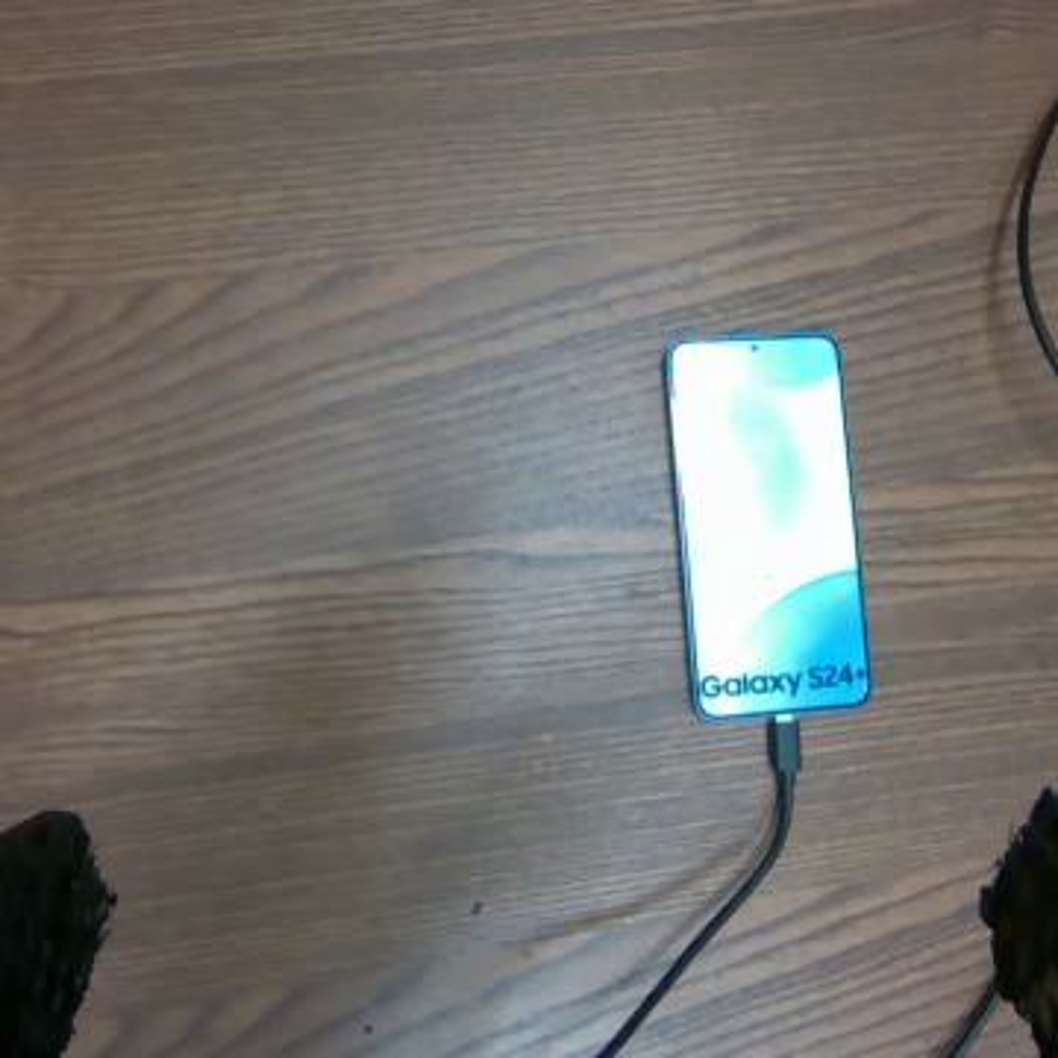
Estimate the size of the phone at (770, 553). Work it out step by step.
Actual size ≈ 15.5 cm
Opposite edges: (753, 340), (784, 711)
Size in pixels = √((784 − 753)² + (711 − 340)²) = 372 px
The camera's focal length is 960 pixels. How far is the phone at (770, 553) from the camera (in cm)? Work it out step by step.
Depth = focal length × actual size ÷ size in pixels = 960 × 15.5 ÷ 372 = 40.0 cm
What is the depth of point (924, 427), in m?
0.417
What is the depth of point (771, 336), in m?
0.409
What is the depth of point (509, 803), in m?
0.385
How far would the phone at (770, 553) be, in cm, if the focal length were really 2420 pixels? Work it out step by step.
Depth = focal length × actual size ÷ size in pixels = 2420 × 15.5 ÷ 372 = 100.8 cm
